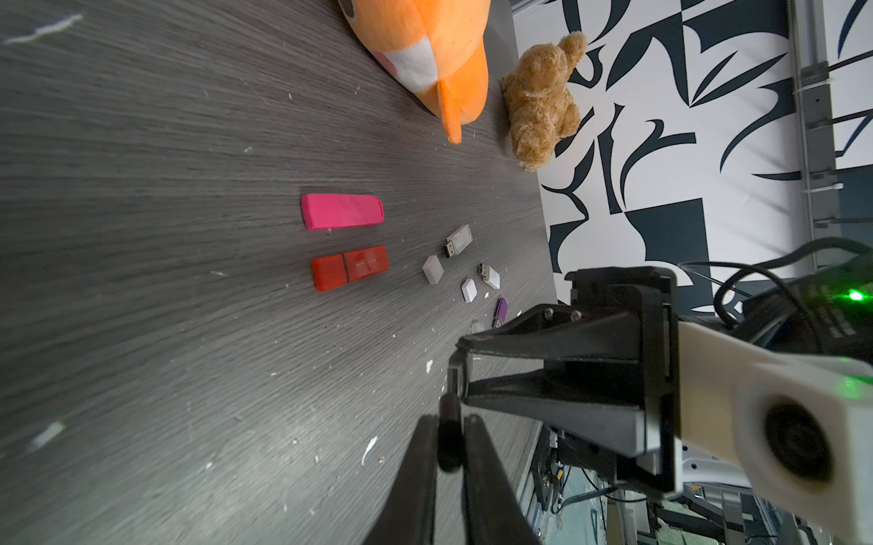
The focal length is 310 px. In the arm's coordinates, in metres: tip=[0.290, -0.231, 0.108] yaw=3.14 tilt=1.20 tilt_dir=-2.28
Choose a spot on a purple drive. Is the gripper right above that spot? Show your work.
Purple drive: pixel (501, 303)
Going straight down, the gripper lands at: (273, 414)
Error right in the picture ≈ 0.278 m
Error up in the picture ≈ 0.094 m
Picture right, in the arm's axes = (cos(yaw), sin(yaw)) = (cos(3.14), sin(3.14)) = (-1.000, 0.002)
Picture up, in the arm's axes = (-sin(yaw), cos(yaw)) = (-0.002, -1.000)
Move = error right * picture right + error up * picture up = 0.278 * (-1.000, 0.002) + 0.094 * (-0.002, -1.000) = (-0.278, -0.093) m
New position = tip + move = (0.290, -0.231) + (-0.278, -0.093) = (0.012, -0.324) m
Distance to move = sqrt((-0.278)^2 + (-0.093)^2) = 0.293 m
Lined up (within 0.02 m)? 0.293 >= 0.02, so no
